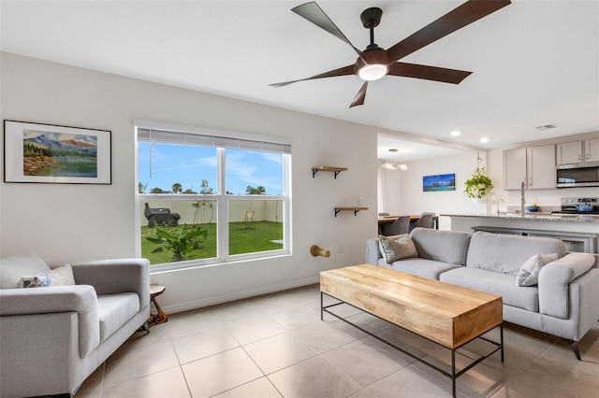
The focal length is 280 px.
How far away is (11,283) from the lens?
1883mm

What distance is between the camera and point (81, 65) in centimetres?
258

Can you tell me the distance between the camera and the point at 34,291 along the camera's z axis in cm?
163

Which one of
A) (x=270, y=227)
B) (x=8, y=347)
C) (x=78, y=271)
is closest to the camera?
(x=8, y=347)

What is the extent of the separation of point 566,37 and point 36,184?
4.54 m

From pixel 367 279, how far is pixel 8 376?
248 centimetres

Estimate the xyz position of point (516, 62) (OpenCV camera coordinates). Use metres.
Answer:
(1.98, -1.26, 2.53)

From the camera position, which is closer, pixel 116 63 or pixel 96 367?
pixel 96 367

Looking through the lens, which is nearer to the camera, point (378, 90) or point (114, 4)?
point (114, 4)

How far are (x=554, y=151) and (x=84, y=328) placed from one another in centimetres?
757

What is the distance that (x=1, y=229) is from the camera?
231cm

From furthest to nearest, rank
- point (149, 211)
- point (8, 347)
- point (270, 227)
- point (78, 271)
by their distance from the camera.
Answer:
point (270, 227) > point (149, 211) > point (78, 271) > point (8, 347)

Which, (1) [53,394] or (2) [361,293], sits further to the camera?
(2) [361,293]

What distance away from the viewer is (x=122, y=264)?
241 cm

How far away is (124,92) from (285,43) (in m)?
1.77

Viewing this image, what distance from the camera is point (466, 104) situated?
367 centimetres

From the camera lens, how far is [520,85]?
3043mm

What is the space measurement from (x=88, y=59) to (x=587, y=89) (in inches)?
205

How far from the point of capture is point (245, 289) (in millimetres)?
3471

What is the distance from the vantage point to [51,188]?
248 cm

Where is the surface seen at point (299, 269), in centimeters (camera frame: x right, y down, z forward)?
(-1, 100, 391)

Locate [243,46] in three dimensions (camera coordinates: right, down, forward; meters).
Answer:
(-0.46, -1.25, 2.26)

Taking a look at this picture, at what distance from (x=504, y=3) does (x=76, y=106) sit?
3310 millimetres
